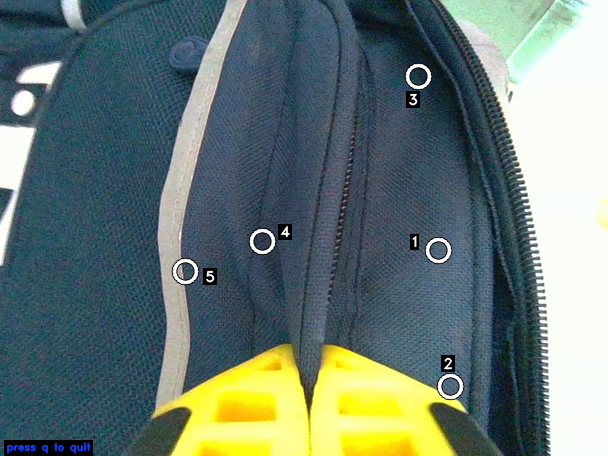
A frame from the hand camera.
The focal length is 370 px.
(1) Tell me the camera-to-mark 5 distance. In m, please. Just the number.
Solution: 0.114
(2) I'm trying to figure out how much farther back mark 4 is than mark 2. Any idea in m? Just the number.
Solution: 0.021
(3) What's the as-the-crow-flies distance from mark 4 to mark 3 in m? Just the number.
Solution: 0.067
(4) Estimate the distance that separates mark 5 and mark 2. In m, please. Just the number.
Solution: 0.080
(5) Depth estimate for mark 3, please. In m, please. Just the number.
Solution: 0.111
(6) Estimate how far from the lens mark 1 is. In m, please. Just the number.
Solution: 0.097
